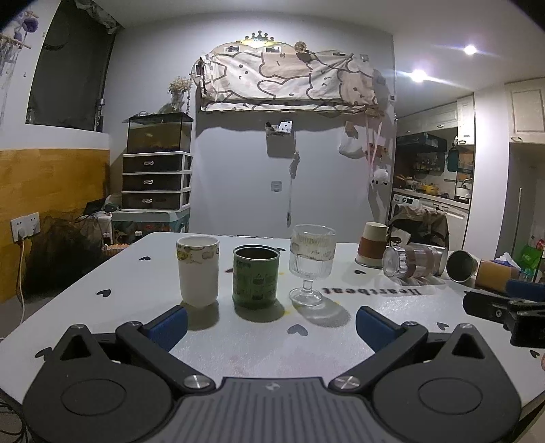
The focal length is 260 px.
Scanning the photo from top to bottom, which of the white cup located at 197,253 or the fish tank located at 154,133 would you reach last?
Answer: the white cup
With the camera looking straight north, which compass direction, west or east, leads from the green can located at 254,262 toward the fish tank located at 154,133?
Answer: west
A point one quarter of the way from the green can located at 254,262 toward the fish tank located at 154,133 lies on which side of the green can located at 254,262, right or left?
Answer: left
If the photo is rotated 90 degrees clockwise, which ends up farther left: the fish tank located at 154,133 or the white cup located at 197,253?
Answer: the white cup
In a depth map where nearer surfaces are rendered brighter, which of the fish tank located at 154,133 or the green can located at 254,262 would appear darker?
Answer: the fish tank
